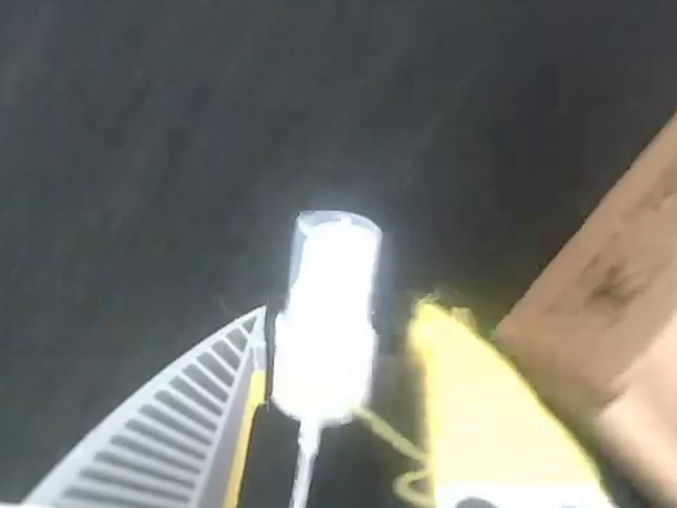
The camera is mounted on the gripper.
Question: How far away does the box at pixel <642, 233> sit from the point where this was shot?
Answer: 6 inches.

Question: what depth is pixel <10, 131> at
Answer: 5 inches.

Question: From the camera, how far is pixel <500, 256>?
Answer: 7 inches.

Question: What's the depth to pixel <532, 154>?
Answer: 7 inches.

Question: Checking: how far is pixel <352, 453> from my camera right now?
Answer: 7 inches.

Question: I'd like the distance from the camera to pixel <154, 282>.
Answer: 6 inches.

